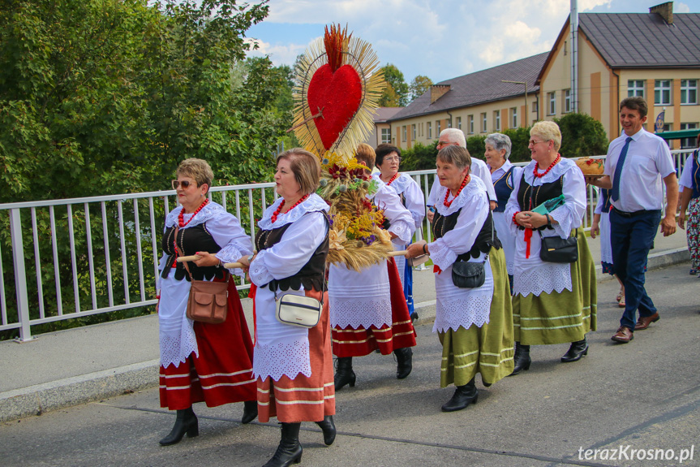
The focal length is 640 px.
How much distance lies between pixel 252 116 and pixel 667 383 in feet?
27.8

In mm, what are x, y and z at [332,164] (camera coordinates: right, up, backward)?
(-128, 516, -4809)

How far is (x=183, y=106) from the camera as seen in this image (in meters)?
9.59

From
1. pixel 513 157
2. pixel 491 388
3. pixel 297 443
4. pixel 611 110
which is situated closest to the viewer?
pixel 297 443

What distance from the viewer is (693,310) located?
714cm

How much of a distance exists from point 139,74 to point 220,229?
6655 millimetres

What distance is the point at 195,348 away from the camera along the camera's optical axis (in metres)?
4.21

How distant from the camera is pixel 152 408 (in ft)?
16.4

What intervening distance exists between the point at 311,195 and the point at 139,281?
4272mm

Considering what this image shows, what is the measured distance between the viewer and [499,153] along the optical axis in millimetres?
6648

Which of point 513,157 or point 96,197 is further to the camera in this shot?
point 513,157

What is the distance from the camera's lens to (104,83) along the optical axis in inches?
417

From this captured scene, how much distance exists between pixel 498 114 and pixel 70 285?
59632 mm

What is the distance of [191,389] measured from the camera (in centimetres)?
433

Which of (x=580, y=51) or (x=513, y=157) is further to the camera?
(x=580, y=51)

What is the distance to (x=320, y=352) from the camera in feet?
12.8

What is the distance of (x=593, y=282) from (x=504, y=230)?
1.27 meters

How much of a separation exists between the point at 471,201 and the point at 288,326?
1.60 m

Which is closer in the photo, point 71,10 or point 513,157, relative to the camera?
point 71,10

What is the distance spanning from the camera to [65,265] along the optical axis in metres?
7.58

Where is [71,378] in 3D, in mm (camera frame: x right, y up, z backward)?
(-2285, -1186, -5273)

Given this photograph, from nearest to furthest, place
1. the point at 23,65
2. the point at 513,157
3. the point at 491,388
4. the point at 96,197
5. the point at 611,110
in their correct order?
the point at 491,388 → the point at 96,197 → the point at 23,65 → the point at 513,157 → the point at 611,110

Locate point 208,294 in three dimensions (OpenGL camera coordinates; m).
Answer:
(-0.92, -0.40, -4.18)
